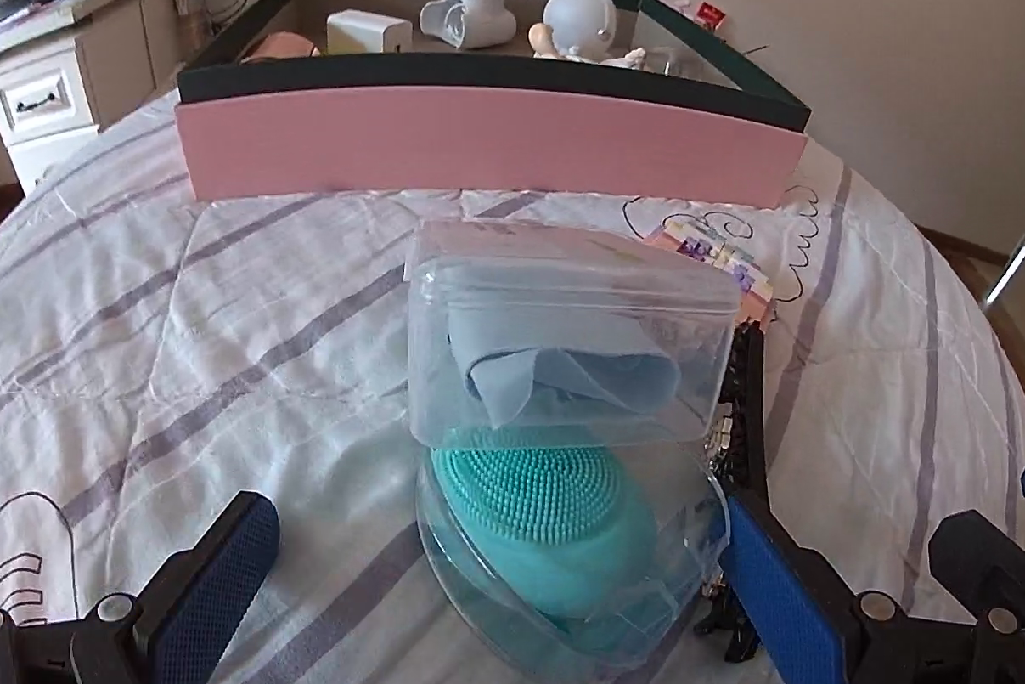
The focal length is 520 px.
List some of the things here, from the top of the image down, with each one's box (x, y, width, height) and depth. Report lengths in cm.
- white charger: [327, 9, 86, 46]; 24.9 cm
- clear plastic container: [406, 220, 335, 229]; 8.8 cm
- light blue cloth: [448, 297, 232, 131]; 9.1 cm
- teal silicone face brush: [431, 447, 226, 172]; 9.3 cm

